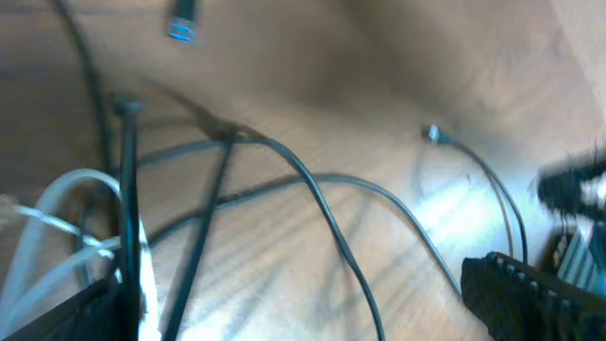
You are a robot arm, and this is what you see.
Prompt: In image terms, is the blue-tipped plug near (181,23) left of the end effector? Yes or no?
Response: Yes

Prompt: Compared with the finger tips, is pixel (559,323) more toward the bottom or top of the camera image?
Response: Bottom

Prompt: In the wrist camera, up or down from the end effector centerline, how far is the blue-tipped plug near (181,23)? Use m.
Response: up: 0.045

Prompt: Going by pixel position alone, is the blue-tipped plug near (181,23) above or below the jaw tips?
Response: Above

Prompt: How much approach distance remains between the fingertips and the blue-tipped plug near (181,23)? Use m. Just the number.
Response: 0.168

